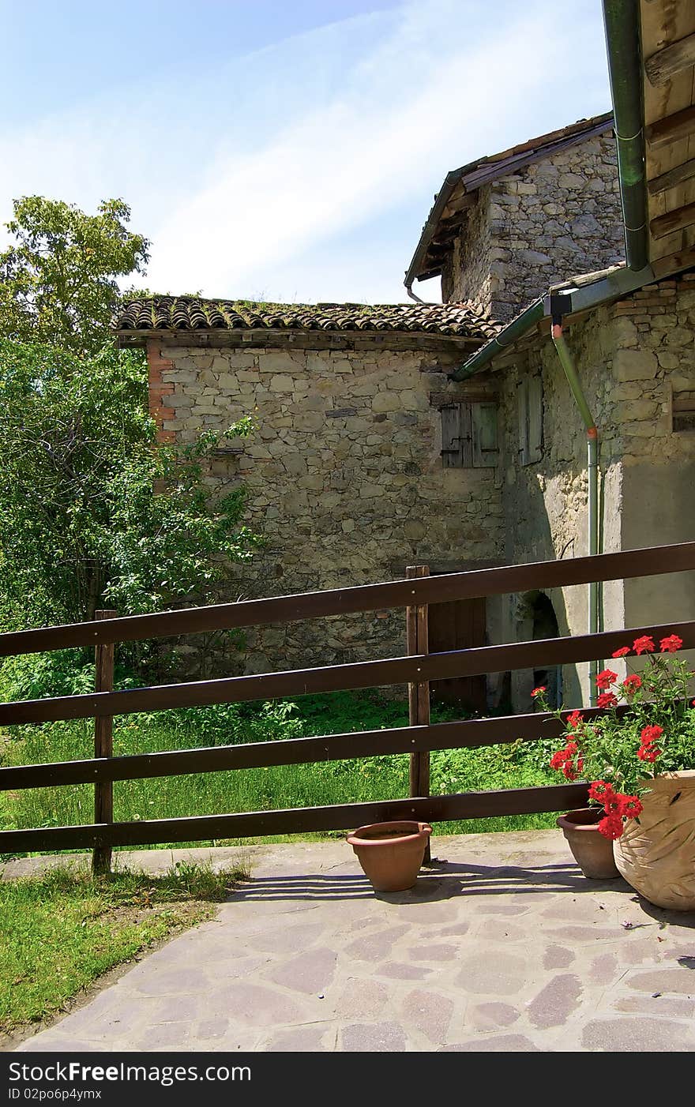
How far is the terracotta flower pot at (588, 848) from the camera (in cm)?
376.0
